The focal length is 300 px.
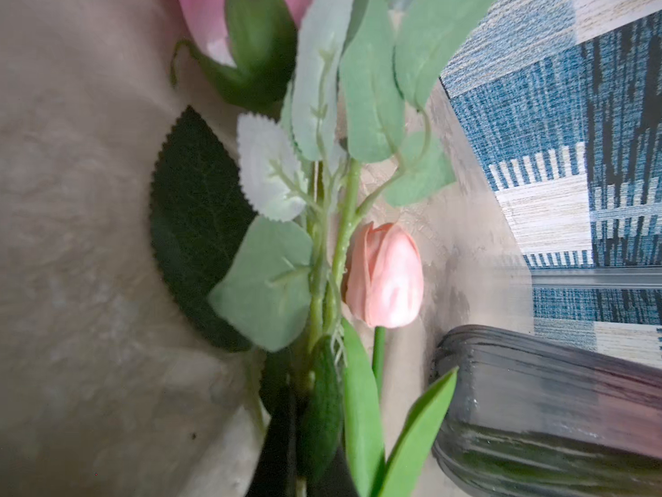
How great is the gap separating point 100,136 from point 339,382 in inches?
3.32

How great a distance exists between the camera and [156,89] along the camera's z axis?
7.8cm

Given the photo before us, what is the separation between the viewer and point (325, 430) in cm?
7.5

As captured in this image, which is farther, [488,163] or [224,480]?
[488,163]

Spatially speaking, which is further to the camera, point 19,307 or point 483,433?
point 483,433

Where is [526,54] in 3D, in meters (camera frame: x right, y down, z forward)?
(0.182, -0.170, 0.289)

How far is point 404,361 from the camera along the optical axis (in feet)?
0.61

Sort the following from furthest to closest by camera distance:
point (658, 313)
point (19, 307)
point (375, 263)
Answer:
point (658, 313) → point (375, 263) → point (19, 307)

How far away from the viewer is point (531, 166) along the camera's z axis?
16.90 inches

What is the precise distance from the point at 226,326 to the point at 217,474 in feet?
0.13

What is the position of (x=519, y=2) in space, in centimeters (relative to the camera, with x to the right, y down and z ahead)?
(15.3, -18.8, 24.9)

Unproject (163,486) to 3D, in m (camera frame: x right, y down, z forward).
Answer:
(-0.043, 0.057, 0.076)

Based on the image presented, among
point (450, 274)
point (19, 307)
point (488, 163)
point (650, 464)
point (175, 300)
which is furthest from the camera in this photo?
point (488, 163)

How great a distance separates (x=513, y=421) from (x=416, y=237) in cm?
11.2

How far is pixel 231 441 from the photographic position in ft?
0.30

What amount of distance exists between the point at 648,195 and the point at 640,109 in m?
0.19

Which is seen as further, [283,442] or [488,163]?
[488,163]

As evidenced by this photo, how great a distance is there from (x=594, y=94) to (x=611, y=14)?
0.09 m

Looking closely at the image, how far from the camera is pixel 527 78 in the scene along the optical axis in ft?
1.02

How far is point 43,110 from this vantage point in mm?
59

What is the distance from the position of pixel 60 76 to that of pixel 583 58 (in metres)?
0.39

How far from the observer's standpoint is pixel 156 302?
0.08 meters

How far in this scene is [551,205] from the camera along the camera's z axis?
0.51 metres
